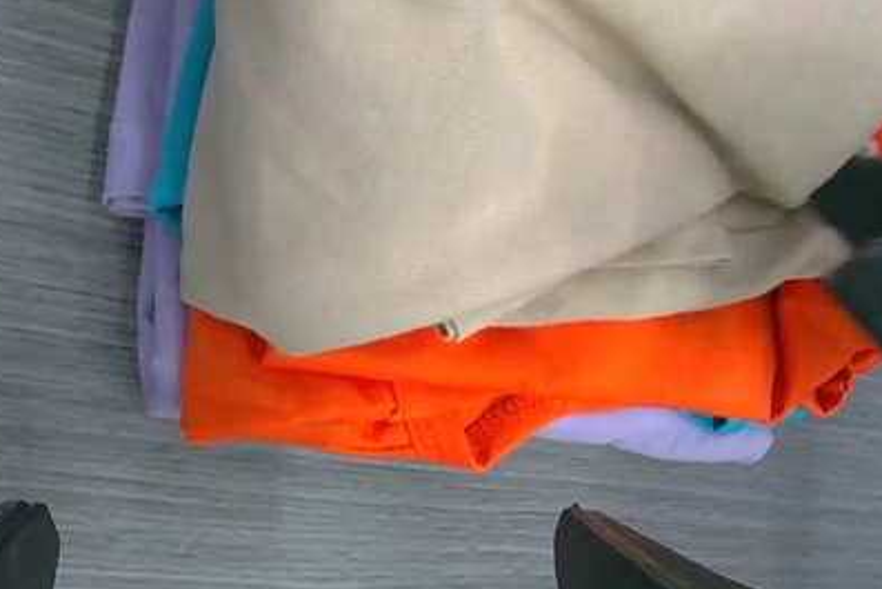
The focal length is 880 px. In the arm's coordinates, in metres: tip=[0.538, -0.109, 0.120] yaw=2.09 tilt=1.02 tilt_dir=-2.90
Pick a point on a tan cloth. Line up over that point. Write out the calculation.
Tan cloth: pixel (503, 105)
Spot straight below the gripper: (156, 516)
Offset right in the picture: about 0.052 m
Offset up in the picture: about 0.090 m
Picture right, in the arm's axes = (cos(yaw), sin(yaw)) = (cos(2.09), sin(2.09)) = (-0.496, 0.868)
Picture up, in the arm's axes = (-sin(yaw), cos(yaw)) = (-0.868, -0.496)
Move = offset right * picture right + offset up * picture up = 0.052 * (-0.496, 0.868) + 0.090 * (-0.868, -0.496) = (-0.104, 0.000) m
Goal = tip + move = (0.538, -0.109) + (-0.104, 0.000) = (0.434, -0.109) m
Length of the move = sqrt((-0.104)^2 + 0.000^2) = 0.104 m
Already lined up (within 0.02 m)? 0.104 >= 0.02, so no
